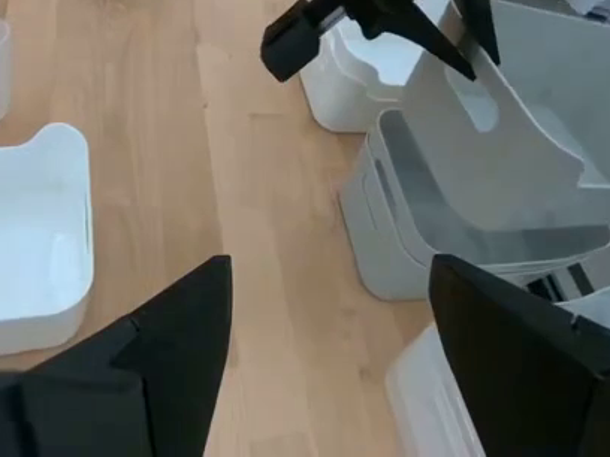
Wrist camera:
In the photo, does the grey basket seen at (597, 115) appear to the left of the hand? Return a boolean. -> False
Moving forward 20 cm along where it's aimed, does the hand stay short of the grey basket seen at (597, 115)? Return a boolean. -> True
